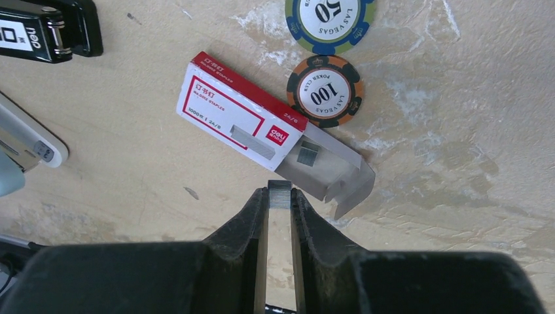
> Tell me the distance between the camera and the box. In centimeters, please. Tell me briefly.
From the lens, the box is about 15.0 centimeters away.
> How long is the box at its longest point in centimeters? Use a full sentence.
In the real world, the longest dimension of the box is about 11.5 centimeters.
